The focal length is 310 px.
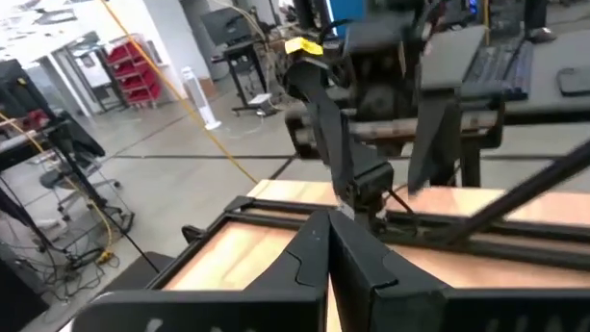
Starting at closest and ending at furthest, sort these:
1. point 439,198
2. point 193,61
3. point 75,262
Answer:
point 439,198 < point 75,262 < point 193,61

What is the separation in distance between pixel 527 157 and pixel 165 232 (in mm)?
2688

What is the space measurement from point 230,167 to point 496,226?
2914 millimetres

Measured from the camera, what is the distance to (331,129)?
0.905ft

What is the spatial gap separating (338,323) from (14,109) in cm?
268.8

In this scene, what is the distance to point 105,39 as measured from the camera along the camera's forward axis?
563.7cm

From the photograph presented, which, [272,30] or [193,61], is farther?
[193,61]

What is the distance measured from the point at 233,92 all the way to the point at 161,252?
3911 mm

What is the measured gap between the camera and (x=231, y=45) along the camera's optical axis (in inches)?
168.87

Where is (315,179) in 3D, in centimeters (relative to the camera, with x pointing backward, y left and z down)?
(-255.6, -16.7, 11.1)

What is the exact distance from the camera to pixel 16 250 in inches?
93.65

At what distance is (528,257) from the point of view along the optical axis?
17.01 inches

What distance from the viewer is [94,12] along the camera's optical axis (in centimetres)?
541.5

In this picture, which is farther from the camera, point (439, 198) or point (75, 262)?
point (75, 262)

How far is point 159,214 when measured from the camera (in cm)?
279.5

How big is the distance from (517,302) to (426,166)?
0.214m

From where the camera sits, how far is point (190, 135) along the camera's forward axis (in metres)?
4.710

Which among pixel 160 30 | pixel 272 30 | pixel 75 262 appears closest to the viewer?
pixel 75 262

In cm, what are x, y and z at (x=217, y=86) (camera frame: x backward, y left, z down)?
(-594.6, 147.1, -150.9)

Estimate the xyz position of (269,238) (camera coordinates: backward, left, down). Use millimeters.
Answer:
(-669, 53, 155)

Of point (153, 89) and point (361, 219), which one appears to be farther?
point (153, 89)

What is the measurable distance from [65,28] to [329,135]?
21.396ft

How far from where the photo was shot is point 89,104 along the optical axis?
5.685m
